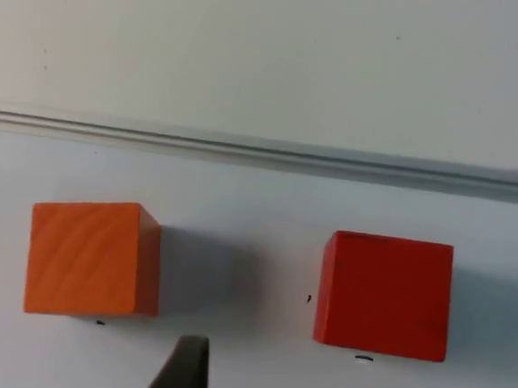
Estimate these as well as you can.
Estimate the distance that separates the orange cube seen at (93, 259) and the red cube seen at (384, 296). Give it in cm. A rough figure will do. 13 centimeters
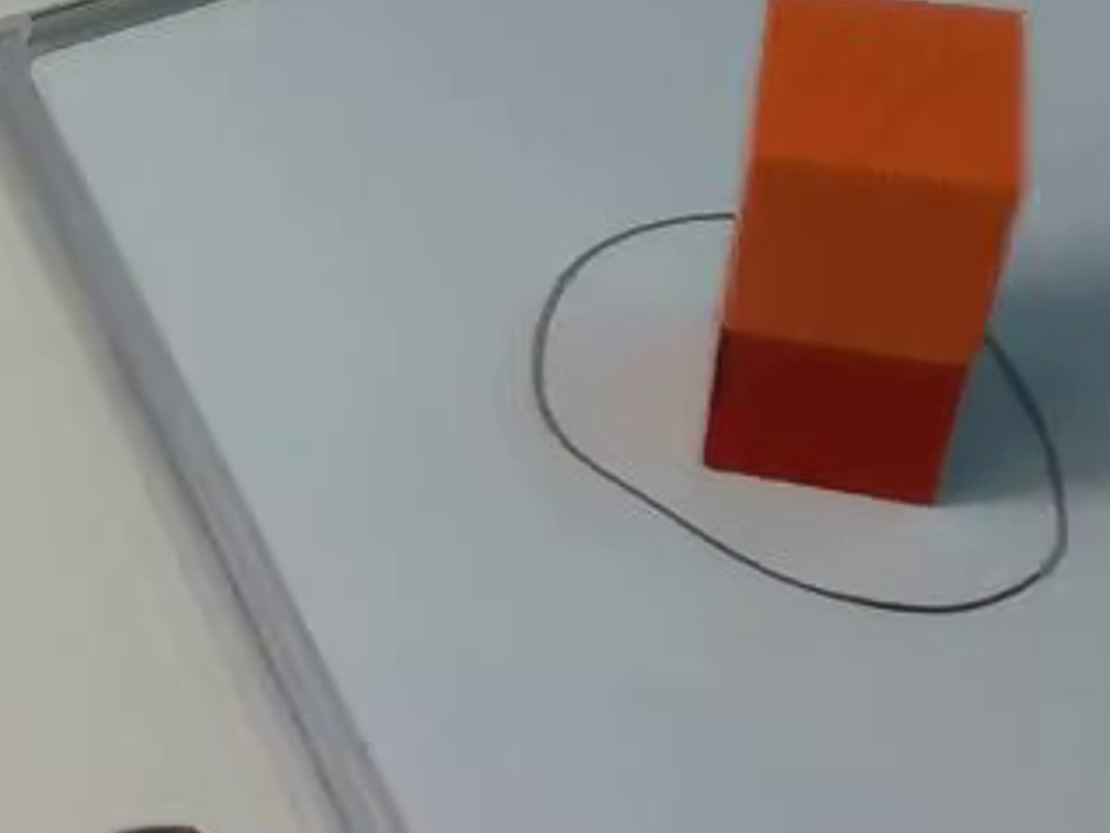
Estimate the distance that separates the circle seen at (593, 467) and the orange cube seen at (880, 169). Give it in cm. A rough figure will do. 11 centimeters
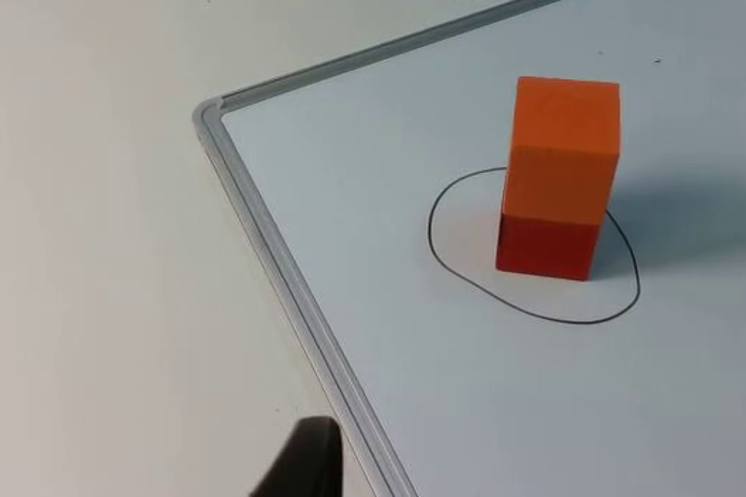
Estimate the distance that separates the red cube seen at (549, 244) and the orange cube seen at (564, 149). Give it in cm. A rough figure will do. 7 centimeters
